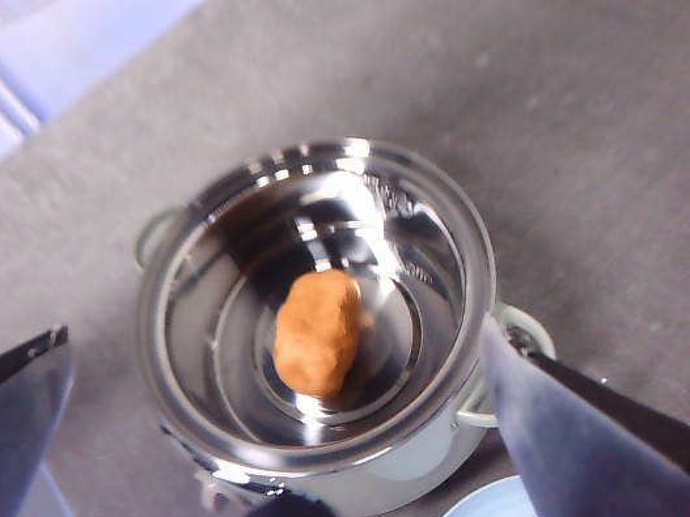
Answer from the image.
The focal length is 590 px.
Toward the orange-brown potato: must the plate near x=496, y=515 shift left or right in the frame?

left

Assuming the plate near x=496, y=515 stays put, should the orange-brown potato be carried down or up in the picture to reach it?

down

